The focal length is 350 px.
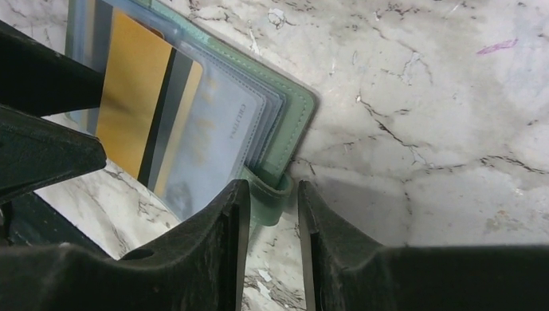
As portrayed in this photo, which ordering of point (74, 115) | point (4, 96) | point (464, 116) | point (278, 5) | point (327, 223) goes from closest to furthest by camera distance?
point (327, 223) → point (464, 116) → point (278, 5) → point (4, 96) → point (74, 115)

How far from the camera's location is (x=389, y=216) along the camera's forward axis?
14.5 centimetres

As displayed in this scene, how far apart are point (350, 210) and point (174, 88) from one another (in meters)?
0.101

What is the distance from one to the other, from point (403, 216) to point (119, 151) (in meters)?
0.155

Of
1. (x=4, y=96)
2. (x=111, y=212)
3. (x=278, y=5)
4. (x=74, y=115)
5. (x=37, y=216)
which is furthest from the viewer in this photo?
(x=37, y=216)

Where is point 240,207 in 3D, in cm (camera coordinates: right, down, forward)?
(-1.1, 1.8, 11.8)

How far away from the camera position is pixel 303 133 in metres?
0.153

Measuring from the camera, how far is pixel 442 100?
12.0cm

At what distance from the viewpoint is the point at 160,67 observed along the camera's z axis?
16.7 centimetres

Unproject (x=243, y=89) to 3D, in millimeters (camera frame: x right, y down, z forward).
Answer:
(-14, -29, 154)

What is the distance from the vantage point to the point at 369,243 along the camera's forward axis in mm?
80

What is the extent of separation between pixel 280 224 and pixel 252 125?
54mm

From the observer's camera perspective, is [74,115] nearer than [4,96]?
No

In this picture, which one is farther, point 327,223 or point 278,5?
point 278,5

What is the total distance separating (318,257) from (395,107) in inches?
3.17

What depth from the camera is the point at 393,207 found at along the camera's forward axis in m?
0.142

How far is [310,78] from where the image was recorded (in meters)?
0.144

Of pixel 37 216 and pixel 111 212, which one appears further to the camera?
pixel 37 216

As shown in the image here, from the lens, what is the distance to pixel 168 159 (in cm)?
18.4

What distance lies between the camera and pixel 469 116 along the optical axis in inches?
4.62

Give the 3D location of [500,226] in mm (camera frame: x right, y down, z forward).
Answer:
(82, 26, 123)

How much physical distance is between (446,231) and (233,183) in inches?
3.39
